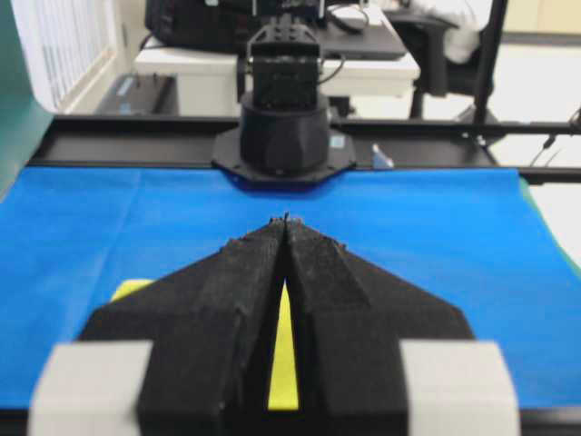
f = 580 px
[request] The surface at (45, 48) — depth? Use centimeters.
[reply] The camera is 125.6 centimeters from the surface at (45, 48).
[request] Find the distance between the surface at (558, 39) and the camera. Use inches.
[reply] 157.2 inches or so.
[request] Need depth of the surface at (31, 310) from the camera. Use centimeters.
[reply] It's about 9.4 centimeters away.
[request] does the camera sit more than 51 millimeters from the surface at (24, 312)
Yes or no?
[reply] Yes.
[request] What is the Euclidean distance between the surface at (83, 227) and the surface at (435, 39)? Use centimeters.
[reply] roughly 143.2 centimeters
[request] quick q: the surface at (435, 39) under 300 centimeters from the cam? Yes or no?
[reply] Yes.
